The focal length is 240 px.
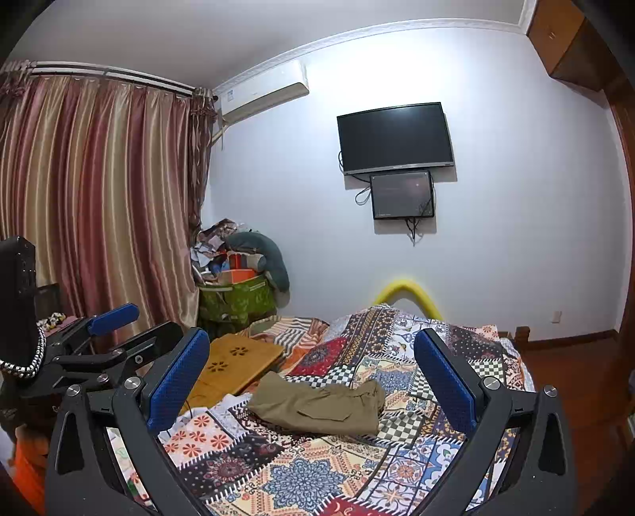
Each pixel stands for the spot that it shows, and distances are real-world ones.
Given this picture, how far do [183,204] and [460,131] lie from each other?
2.162m

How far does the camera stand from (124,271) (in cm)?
128.7

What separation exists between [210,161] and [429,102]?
2005 mm

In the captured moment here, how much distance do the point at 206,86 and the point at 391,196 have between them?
6.949ft

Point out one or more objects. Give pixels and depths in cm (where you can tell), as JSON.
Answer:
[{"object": "curtain", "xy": [99, 199]}, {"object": "wooden lap desk", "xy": [238, 361], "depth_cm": 86.6}]

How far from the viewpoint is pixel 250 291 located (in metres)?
1.718

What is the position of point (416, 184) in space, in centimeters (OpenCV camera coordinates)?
(64.1, -47.8, 132.9)

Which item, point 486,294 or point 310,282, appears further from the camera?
point 310,282

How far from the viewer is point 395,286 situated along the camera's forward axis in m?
1.554

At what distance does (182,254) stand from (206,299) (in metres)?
0.400

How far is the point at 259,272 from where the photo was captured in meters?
1.856

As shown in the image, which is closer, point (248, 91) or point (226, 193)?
point (248, 91)

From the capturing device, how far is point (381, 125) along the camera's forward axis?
52.97 inches

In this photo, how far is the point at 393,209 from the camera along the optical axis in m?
1.428

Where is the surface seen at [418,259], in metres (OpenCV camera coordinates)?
(0.703, -0.030, 1.481)

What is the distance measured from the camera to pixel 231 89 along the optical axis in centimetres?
173.4

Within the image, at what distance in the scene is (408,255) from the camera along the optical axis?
150.8cm
